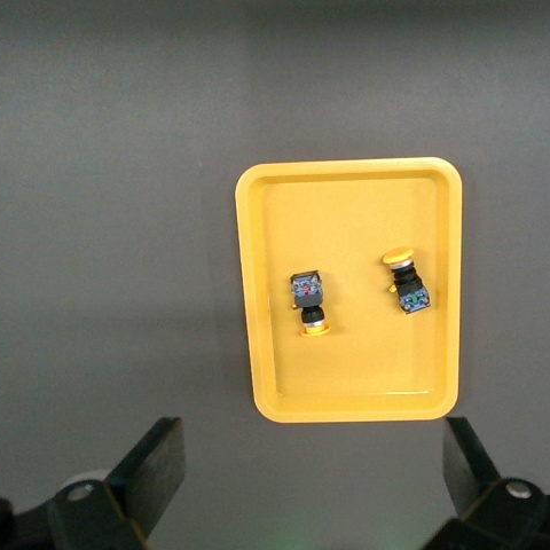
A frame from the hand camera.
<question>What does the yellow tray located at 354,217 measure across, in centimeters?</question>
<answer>approximately 26.5 centimeters</answer>
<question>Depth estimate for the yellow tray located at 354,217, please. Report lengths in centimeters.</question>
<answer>approximately 55.0 centimeters</answer>
